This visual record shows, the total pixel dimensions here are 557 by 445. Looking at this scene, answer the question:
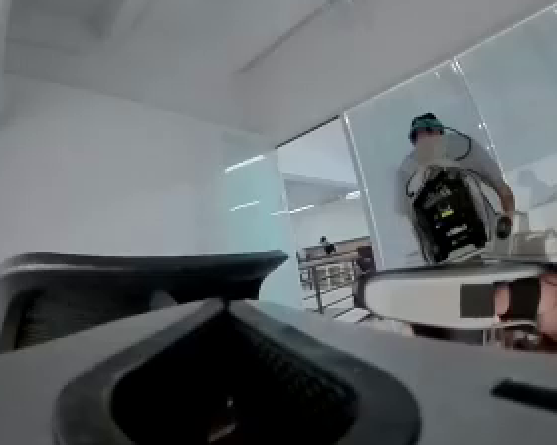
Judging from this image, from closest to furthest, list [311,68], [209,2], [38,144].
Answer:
[38,144]
[209,2]
[311,68]

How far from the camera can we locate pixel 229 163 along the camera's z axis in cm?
275.1

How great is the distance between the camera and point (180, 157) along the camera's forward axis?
2406 millimetres

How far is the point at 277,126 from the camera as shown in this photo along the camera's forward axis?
9.852 ft

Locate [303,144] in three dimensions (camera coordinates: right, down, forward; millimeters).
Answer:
(271, -807, 3060)

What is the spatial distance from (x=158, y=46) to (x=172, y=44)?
0.483 ft

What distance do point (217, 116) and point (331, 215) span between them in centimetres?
153.7

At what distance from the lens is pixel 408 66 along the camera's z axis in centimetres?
227.1

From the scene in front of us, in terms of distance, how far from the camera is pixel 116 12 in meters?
1.876

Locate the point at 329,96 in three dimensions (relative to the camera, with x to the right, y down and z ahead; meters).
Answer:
(0.508, -1.173, 2.680)

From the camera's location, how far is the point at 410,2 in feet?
7.024

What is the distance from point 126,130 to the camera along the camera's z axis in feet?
6.890

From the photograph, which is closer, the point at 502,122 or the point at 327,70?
the point at 502,122

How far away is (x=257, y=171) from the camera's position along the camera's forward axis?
296.8 centimetres

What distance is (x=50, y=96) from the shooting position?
66.51 inches

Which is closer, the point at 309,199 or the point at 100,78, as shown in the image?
the point at 100,78

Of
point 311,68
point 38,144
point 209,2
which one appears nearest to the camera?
point 38,144

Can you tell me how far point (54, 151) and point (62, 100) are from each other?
1.444 feet

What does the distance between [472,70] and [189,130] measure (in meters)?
2.427

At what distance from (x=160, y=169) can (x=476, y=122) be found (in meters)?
2.504

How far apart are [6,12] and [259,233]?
2483 millimetres

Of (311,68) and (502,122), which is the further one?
(311,68)

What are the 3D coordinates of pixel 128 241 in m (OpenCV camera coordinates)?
(-1.066, 0.166, 2.004)
